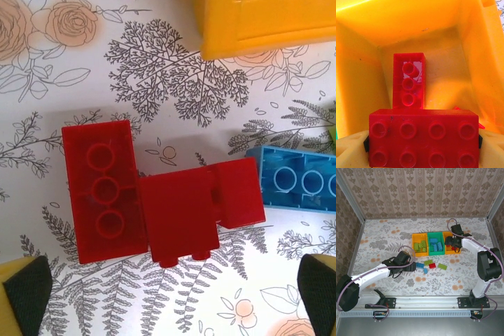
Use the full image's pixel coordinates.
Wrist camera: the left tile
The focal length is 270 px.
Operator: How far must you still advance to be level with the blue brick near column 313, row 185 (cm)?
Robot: About 5.9 cm along the axis.
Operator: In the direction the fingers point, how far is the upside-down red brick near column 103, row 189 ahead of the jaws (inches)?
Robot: It's 1.7 in.
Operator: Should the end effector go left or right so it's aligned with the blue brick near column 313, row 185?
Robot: Right.
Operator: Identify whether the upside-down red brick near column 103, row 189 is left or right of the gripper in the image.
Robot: Left, I think.
